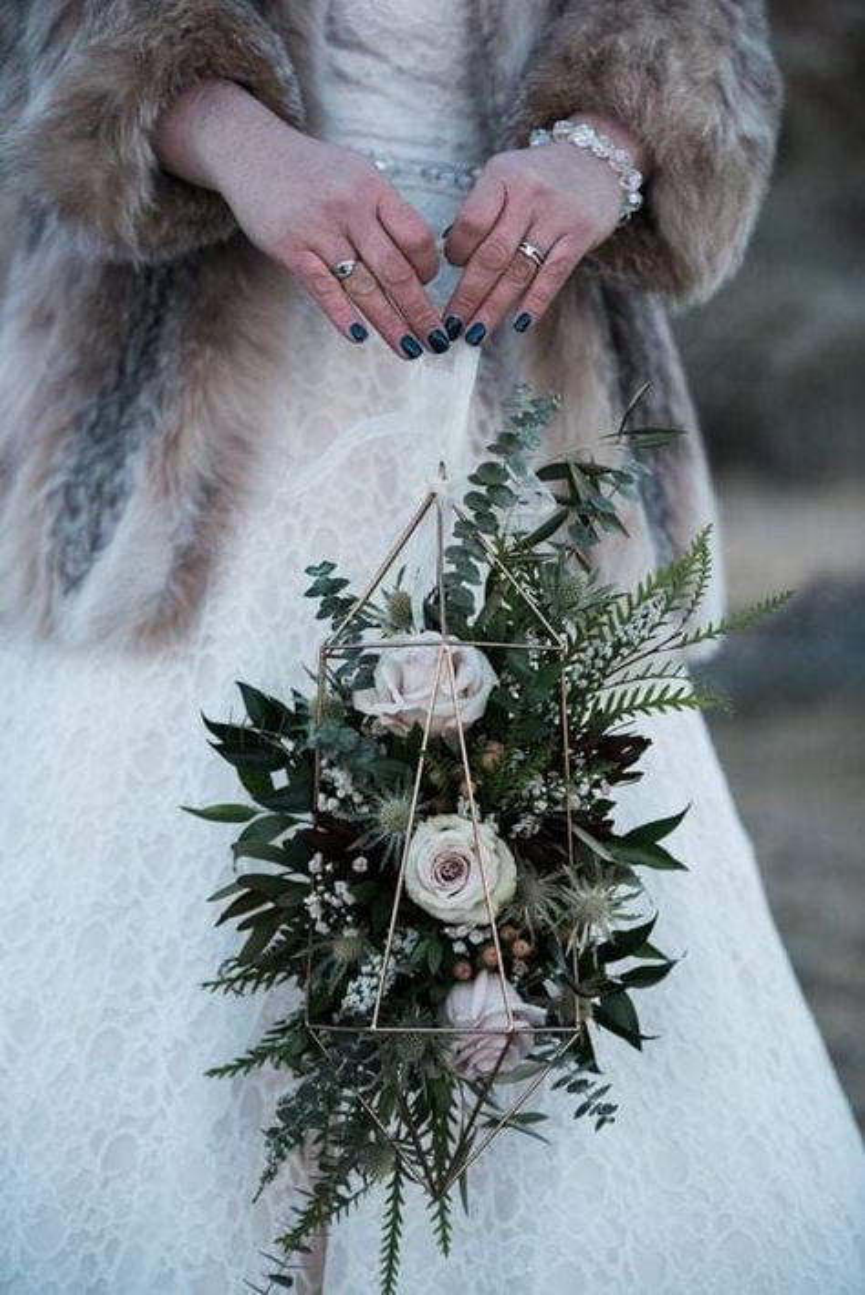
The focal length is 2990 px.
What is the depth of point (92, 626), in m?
1.698
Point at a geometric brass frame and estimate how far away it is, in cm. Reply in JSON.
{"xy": [442, 683], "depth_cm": 146.3}
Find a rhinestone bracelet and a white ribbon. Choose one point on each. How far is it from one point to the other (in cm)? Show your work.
Rhinestone bracelet: at (604, 154), depth ≈ 169.0 cm
White ribbon: at (431, 455), depth ≈ 163.4 cm
Difference in the image plane ≈ 19.9 cm
Depth difference = 169.0 − 163.4 = 5.6 cm
Straight-line distance = √(difference in the image plane² + depth difference²) = √(19.9² + 5.6²) = 20.7 cm
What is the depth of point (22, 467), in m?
1.756
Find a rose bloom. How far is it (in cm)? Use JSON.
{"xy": [418, 683], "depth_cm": 146.8}
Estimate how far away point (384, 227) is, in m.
1.578
